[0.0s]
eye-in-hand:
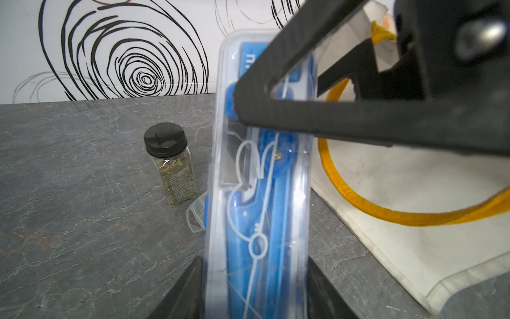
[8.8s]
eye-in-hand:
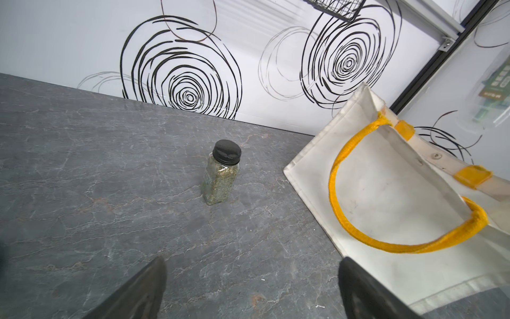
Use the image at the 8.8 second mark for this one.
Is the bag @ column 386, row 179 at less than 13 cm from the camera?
no
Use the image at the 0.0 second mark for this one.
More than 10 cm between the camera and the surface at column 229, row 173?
no
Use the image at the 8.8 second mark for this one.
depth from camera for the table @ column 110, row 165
Approximately 30.0 cm.
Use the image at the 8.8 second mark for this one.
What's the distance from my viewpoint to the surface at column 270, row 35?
That's 47.2 cm.
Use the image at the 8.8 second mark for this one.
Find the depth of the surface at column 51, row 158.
Approximately 27.4 cm.
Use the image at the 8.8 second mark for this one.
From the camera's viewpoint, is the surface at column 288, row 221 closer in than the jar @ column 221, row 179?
no
